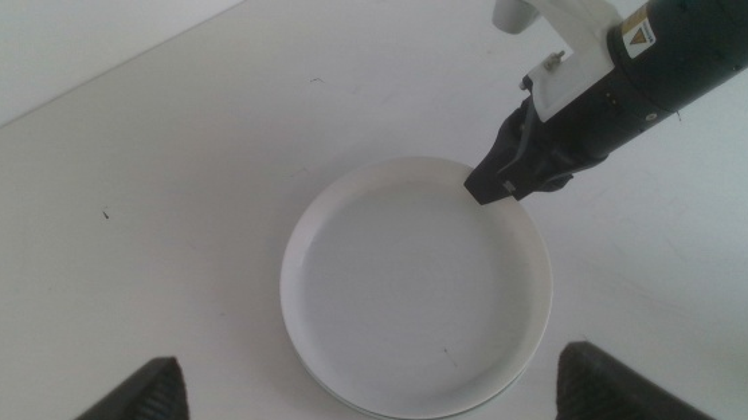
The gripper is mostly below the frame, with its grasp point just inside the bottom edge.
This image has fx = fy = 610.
Forward distance along the approach axis, fingertips to the white bowl at (418, 290) in cm? 32.6 cm.
side-to-side offset of the white bowl at (418, 290) from fingertips
Answer in cm. 4.4 cm right.
